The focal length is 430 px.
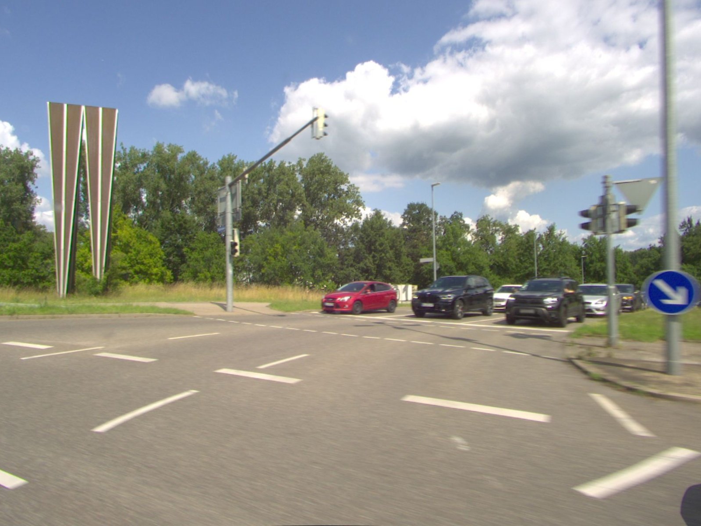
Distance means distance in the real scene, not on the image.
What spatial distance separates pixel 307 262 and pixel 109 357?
56.9m

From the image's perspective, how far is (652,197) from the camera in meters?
9.38

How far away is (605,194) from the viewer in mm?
9702

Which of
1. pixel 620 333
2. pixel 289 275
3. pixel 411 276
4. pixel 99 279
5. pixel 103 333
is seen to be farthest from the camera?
pixel 411 276

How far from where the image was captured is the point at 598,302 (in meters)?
19.0

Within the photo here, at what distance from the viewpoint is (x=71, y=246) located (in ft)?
84.1

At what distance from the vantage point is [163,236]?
69.0 meters

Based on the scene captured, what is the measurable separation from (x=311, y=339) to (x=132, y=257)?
172 feet

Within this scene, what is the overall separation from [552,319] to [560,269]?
72469 millimetres

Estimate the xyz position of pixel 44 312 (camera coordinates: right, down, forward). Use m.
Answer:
(-10.25, 1.60, 13.75)

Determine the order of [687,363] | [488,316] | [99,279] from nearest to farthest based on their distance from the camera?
1. [687,363]
2. [488,316]
3. [99,279]

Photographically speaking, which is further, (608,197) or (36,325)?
(36,325)

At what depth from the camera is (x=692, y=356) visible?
8.55 meters

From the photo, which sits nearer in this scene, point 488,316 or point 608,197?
point 608,197

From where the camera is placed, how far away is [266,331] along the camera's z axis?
1162cm

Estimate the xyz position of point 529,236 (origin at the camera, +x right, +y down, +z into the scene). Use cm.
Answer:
(2872, -413, 7135)

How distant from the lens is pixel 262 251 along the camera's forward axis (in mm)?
62821

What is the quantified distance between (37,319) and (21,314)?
3.05 ft

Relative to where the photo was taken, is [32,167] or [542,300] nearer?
[542,300]

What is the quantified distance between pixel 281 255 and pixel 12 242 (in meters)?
34.4

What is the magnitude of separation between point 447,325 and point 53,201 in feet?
81.0

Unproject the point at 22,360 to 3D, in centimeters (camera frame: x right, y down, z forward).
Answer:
(-574, 163, 714)

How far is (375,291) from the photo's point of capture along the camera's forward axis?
19.9m
